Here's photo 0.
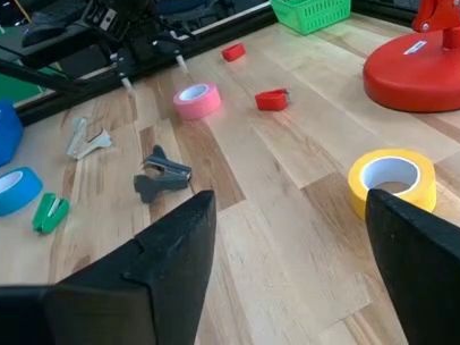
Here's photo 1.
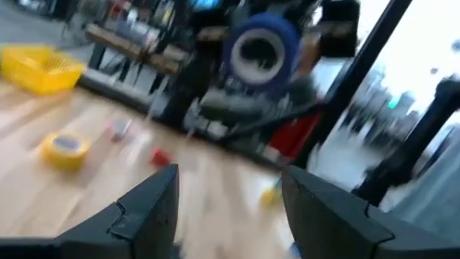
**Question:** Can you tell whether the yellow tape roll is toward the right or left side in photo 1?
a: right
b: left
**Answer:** b: left

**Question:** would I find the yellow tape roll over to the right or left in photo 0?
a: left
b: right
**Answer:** b: right

